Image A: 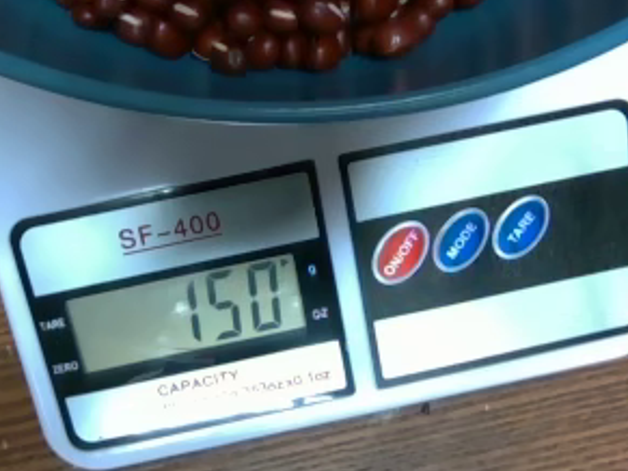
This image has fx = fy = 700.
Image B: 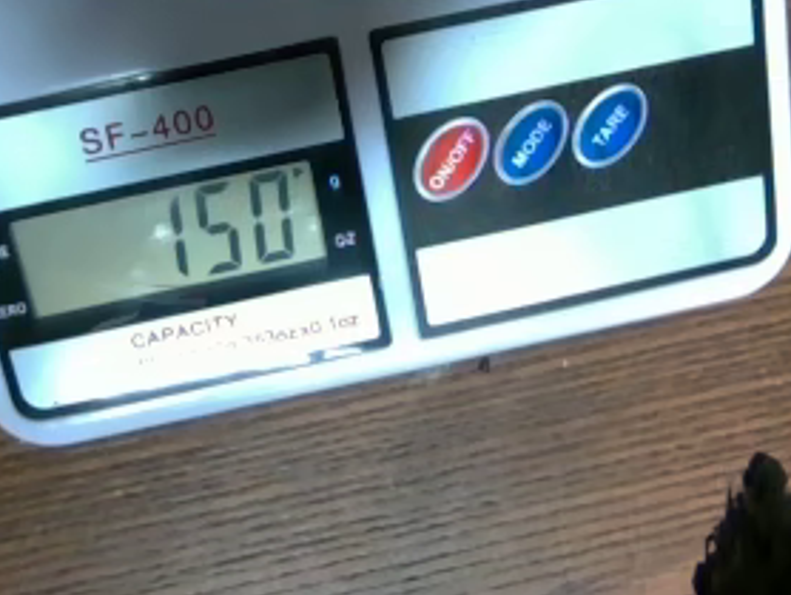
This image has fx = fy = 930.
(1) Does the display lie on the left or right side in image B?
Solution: left
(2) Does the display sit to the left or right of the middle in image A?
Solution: left
